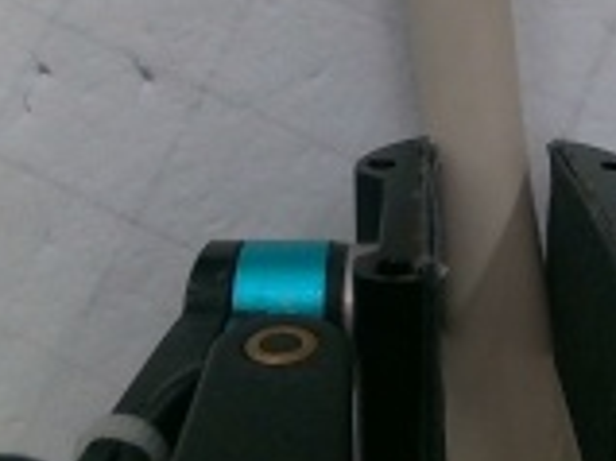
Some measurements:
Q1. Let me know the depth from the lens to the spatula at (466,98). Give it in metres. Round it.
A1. 0.10 m

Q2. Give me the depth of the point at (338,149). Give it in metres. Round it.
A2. 0.11 m

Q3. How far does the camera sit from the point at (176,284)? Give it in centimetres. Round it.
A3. 11 cm

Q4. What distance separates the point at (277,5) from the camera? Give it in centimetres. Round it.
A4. 12 cm

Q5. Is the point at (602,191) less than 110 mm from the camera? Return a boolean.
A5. true

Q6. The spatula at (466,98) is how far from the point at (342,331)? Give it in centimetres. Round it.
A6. 4 cm

